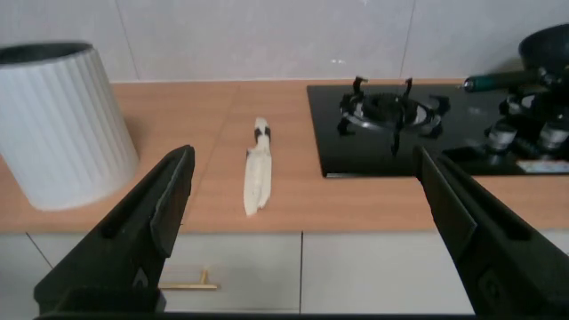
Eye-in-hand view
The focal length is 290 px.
Give the depth of the point at <497, 50> relative to the camera.
Approx. 84.6cm
Of the point at <329, 39> and the point at <453, 296>, is the latter farther from the camera? (Y/N)
N
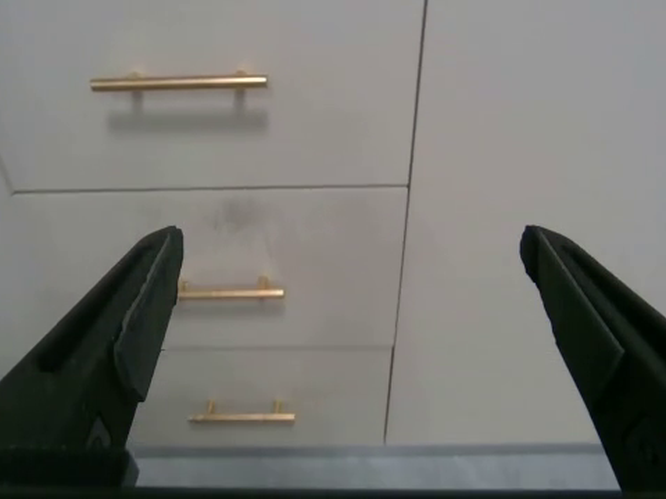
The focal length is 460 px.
Give the depth of the point at <369, 440> relative to the camera.
Approx. 73.7cm
Of the point at <22, 343> and the point at <54, 79>, is the latter farther from the camera? (Y/N)
N
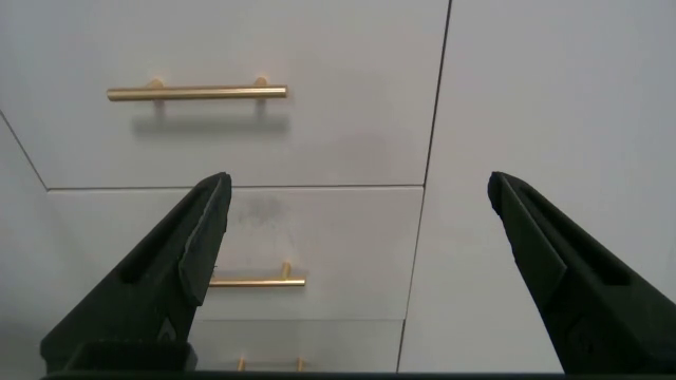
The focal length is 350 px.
Give the depth of the point at <485, 69> relative to the camera.
Approx. 29.4cm
Of the point at <424, 174> and the point at <37, 297>, is the latter farther from the camera? (Y/N)
Y
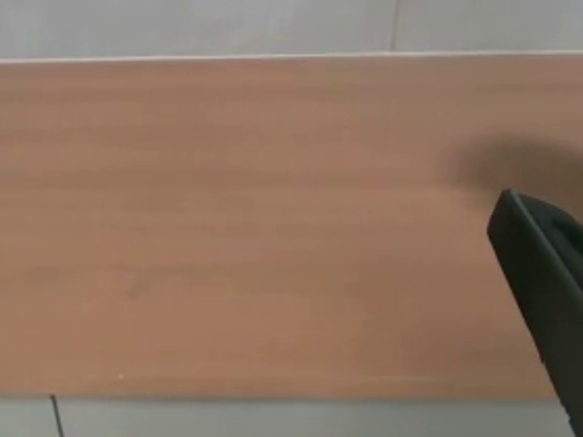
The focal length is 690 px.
Give the depth of the point at <28, 216> relative to the camera.
Approx. 55.7cm
Of the point at <264, 185> and the point at <44, 408>, is the latter farther from the camera? (Y/N)
N
